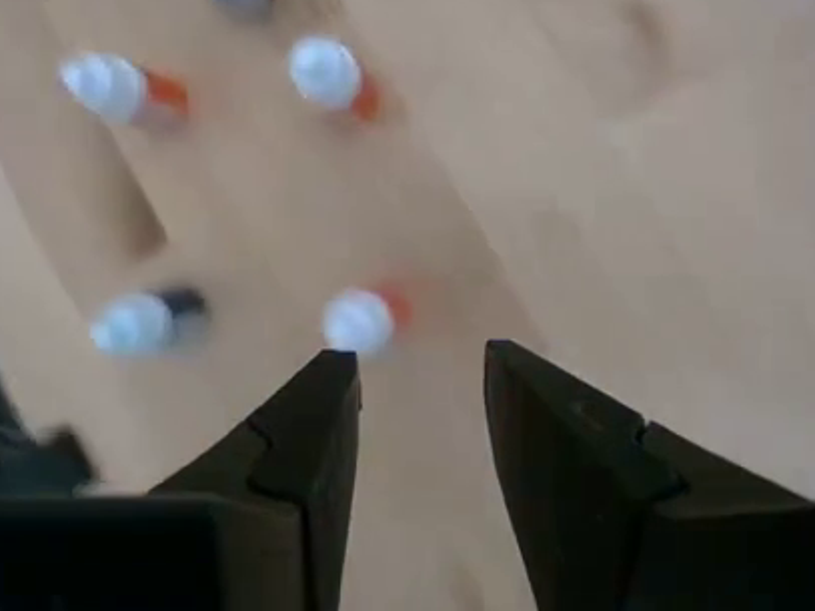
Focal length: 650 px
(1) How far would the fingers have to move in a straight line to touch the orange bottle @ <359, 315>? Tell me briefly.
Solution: 6.5 cm.
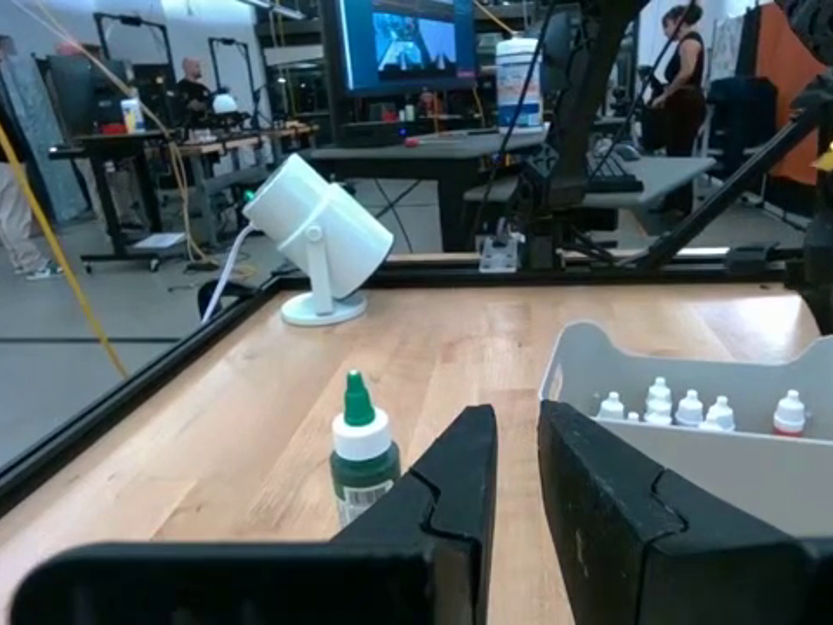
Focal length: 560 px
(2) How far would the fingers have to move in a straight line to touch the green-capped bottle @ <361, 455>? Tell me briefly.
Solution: 17.3 cm.
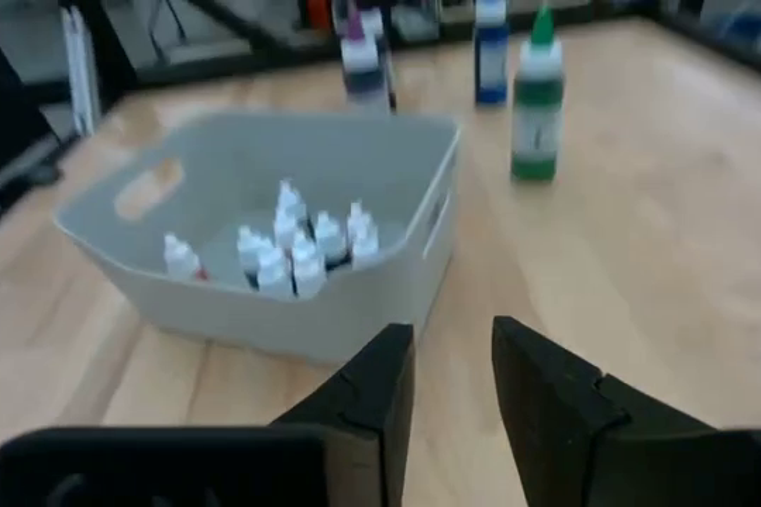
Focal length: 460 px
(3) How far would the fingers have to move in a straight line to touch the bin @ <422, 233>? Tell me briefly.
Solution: 10.5 cm.
